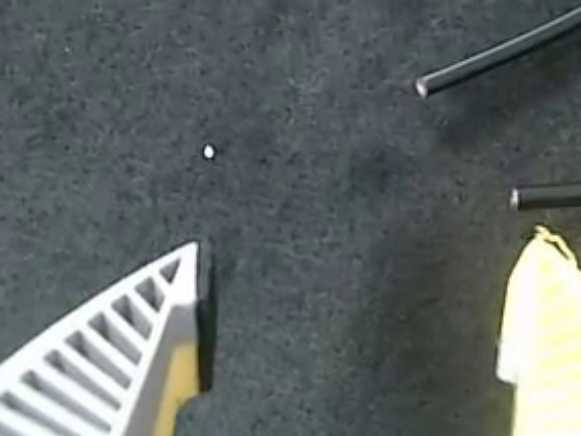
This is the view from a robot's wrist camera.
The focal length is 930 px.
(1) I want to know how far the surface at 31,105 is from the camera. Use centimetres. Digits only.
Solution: 17.8
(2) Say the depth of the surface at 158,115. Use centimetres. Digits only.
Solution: 17.2
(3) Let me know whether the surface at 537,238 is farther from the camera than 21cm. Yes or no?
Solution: no
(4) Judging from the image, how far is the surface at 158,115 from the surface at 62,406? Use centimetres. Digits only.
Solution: 8.0
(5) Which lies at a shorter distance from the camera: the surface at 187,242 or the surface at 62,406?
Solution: surface at 62,406
